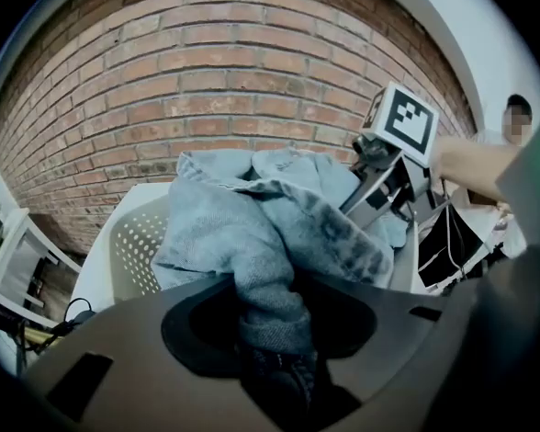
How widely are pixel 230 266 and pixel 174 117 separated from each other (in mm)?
415

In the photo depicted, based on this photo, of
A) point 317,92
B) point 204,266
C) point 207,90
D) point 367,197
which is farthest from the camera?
point 317,92

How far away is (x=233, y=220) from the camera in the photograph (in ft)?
0.274

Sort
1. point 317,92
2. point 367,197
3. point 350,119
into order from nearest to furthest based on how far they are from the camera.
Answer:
point 367,197, point 317,92, point 350,119

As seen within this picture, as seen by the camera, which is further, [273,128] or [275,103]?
[273,128]

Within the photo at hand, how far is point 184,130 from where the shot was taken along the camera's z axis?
303mm

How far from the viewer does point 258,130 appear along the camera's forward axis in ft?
1.127

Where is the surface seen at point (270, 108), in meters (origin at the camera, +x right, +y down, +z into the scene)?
(0.002, -0.281, 0.306)

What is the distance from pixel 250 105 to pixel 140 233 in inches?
14.20

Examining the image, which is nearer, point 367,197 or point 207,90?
point 367,197

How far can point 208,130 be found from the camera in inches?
12.57

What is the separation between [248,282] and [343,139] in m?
0.508

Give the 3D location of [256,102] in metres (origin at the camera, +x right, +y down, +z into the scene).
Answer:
(-0.034, -0.289, 0.289)

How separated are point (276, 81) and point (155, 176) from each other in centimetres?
46.6

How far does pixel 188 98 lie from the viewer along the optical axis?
0.812 ft

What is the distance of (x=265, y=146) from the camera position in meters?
0.383

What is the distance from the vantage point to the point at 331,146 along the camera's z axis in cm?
40.9

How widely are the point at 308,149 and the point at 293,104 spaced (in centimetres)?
14.6

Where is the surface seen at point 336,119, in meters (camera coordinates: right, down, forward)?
(0.204, -0.293, 0.342)

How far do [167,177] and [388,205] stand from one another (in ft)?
1.803

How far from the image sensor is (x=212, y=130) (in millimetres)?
320

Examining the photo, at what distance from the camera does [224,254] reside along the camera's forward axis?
0.246ft
